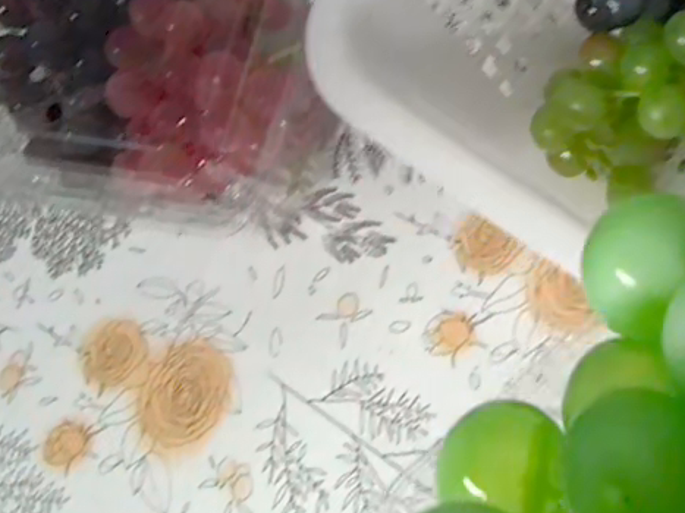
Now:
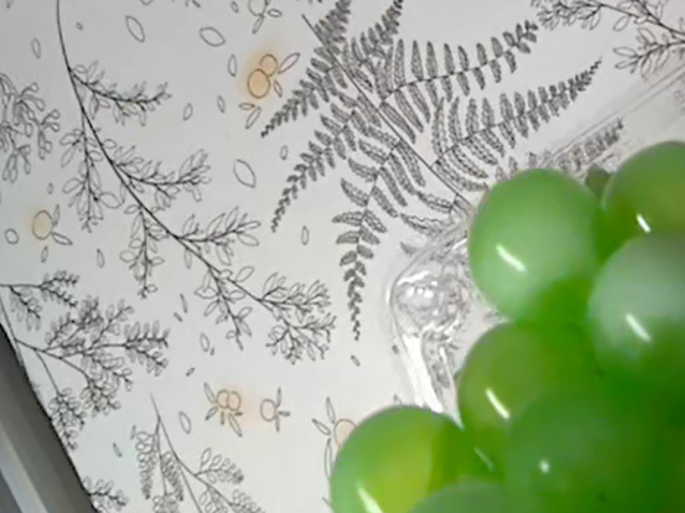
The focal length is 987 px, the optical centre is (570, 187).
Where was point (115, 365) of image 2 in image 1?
out of view
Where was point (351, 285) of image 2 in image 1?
out of view
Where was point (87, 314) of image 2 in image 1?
out of view
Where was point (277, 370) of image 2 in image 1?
out of view
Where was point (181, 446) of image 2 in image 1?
out of view
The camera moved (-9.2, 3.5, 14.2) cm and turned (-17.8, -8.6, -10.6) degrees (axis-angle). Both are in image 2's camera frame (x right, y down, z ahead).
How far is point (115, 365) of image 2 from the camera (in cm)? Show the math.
Match in image 1: out of view, so can't triangulate
Estimated depth ~ 31.4 cm
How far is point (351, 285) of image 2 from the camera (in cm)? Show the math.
Match in image 1: out of view, so can't triangulate
Estimated depth ~ 28.9 cm
